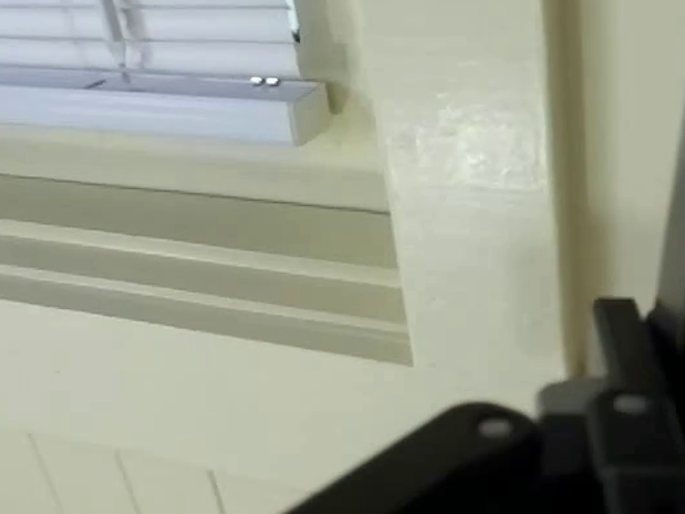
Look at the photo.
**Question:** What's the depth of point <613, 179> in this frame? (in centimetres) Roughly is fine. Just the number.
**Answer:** 43

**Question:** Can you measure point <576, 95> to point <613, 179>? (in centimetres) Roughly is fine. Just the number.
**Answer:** 4

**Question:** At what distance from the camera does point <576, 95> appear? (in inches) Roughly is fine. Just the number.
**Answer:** 16

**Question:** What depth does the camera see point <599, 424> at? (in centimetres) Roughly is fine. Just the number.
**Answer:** 12

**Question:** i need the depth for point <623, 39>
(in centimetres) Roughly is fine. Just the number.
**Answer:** 40

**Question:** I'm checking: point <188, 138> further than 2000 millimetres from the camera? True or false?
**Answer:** false

